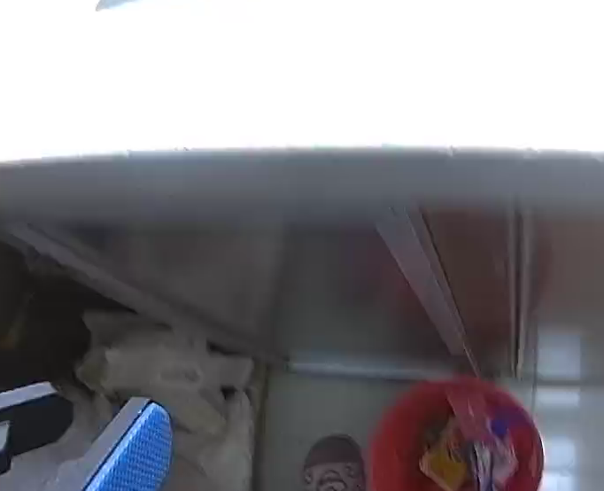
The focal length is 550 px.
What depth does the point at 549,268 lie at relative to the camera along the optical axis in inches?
11.11

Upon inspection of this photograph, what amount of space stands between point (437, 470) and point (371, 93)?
0.678 m

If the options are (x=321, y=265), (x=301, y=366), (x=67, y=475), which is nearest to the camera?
(x=67, y=475)

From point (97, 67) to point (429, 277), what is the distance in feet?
0.699

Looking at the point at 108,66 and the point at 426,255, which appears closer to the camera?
the point at 108,66

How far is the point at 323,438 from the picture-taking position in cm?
86.0

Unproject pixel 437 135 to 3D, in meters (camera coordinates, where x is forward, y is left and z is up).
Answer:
(0.153, -0.039, 0.033)

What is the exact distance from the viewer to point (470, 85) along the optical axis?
6.08 inches

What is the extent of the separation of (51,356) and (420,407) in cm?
46.9

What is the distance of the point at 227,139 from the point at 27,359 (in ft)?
1.762

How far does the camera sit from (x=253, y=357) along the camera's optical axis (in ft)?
2.709

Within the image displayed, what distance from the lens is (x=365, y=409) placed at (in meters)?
0.855

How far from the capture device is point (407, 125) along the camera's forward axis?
0.516 ft

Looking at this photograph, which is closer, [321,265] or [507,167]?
[507,167]

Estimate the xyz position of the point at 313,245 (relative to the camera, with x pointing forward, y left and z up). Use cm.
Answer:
(31.5, -0.6, 0.0)

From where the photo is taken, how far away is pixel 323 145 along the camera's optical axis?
0.168 m

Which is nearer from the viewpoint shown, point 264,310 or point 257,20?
point 257,20

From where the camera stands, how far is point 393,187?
0.181m

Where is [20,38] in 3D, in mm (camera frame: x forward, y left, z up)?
(285, 180, 124)

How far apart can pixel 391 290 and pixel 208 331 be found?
0.380m

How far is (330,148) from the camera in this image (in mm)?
168

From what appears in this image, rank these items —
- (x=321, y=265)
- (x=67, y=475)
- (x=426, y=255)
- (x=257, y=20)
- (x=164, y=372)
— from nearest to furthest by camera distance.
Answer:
(x=67, y=475) < (x=257, y=20) < (x=426, y=255) < (x=321, y=265) < (x=164, y=372)

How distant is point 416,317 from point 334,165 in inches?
12.47
